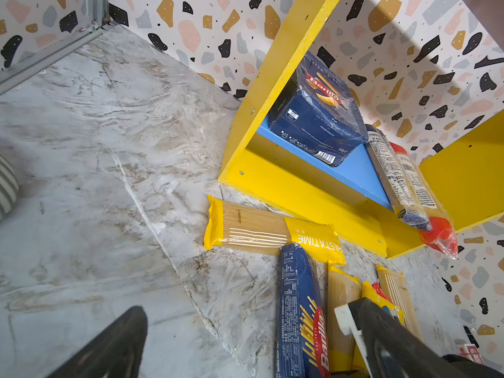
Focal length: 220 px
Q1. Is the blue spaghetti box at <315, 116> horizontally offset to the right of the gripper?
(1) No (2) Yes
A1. 2

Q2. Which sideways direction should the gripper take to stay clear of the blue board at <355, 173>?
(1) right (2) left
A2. 2

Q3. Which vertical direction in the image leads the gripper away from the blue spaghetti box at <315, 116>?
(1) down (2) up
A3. 1

